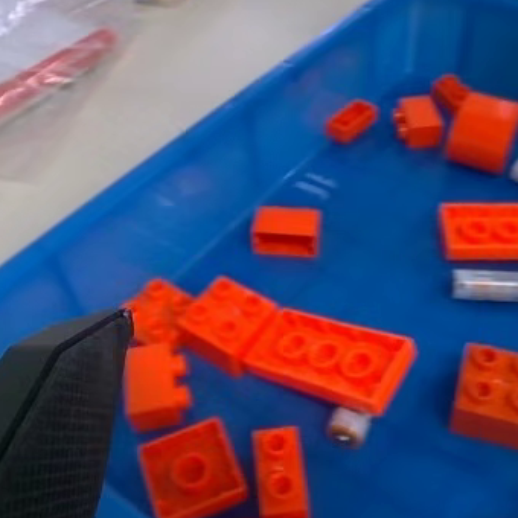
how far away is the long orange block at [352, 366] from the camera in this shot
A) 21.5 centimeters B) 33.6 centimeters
A
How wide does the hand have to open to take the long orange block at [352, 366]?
3.0 centimeters
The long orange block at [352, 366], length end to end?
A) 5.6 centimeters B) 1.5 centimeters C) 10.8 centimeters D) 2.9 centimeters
A
